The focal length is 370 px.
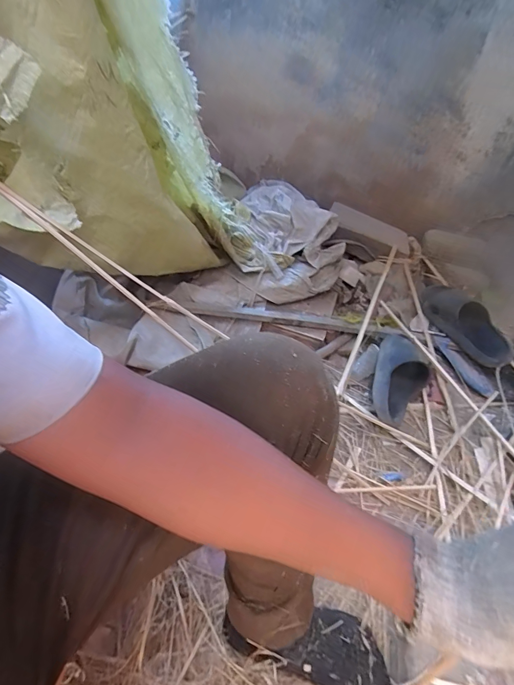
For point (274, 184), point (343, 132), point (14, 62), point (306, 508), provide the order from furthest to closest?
point (274, 184) > point (343, 132) > point (14, 62) > point (306, 508)

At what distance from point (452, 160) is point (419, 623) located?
1161 mm

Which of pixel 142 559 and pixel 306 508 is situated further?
pixel 142 559

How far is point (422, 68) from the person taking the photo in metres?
0.931

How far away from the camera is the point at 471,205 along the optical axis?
110.6 centimetres

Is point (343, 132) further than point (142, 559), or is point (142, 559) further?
point (343, 132)

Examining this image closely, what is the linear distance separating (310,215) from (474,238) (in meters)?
0.540

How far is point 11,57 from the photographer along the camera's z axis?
17.07 inches

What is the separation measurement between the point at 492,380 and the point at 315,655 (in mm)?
752

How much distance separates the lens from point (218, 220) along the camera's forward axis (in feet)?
2.716

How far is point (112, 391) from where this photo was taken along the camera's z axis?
0.741 feet

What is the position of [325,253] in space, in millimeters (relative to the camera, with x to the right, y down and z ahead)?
(202, -260, 1084)

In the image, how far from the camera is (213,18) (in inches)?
39.19

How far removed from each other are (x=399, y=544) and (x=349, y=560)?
0.117 ft

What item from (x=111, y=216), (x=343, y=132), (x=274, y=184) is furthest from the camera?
(x=274, y=184)

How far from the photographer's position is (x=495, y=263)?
45.28 inches

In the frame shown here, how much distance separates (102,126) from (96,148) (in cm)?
3.3

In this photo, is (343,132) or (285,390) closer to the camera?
(285,390)

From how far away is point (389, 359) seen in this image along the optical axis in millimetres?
822

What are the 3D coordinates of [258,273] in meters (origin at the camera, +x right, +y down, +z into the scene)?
(0.003, -0.180, 0.962)

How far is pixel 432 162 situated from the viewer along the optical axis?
1.065 m

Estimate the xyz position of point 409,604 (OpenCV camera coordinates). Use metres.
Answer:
(0.095, 0.162, 0.229)

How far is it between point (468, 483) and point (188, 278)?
76.4 cm
